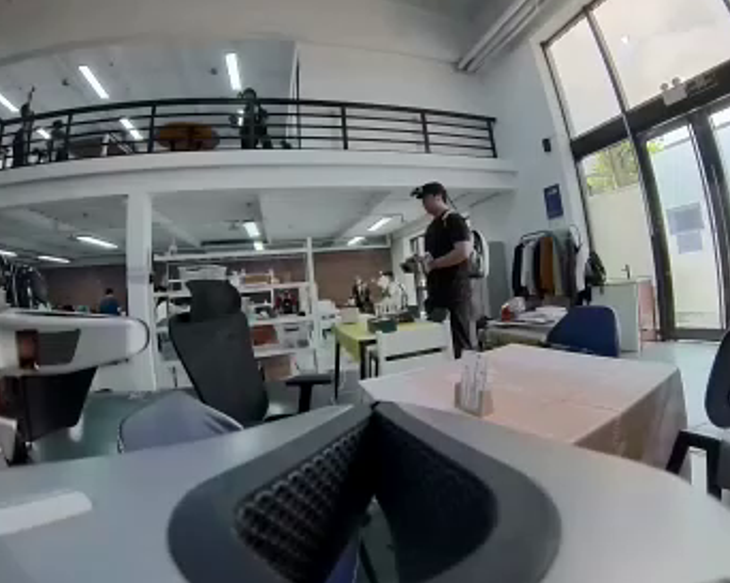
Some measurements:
What is the distance between the camera and the spot at pixel (521, 37)? Answer in a sentence.
The spot at pixel (521, 37) sits about 3.74 meters away.
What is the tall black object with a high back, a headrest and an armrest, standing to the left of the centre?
An office chair
I want to know how far the distant table @ (562, 396) is from the camera. Answer in a sentence.
I'd estimate 0.71 meters.
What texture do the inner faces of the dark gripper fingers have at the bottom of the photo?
A bumpy, grid-like texture
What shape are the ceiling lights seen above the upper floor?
They are long, narrow rectangular strips.
How much distance separates the camera from the card holder @ (472, 387)? Answer in a sentence.
The depth is 0.73 meters.
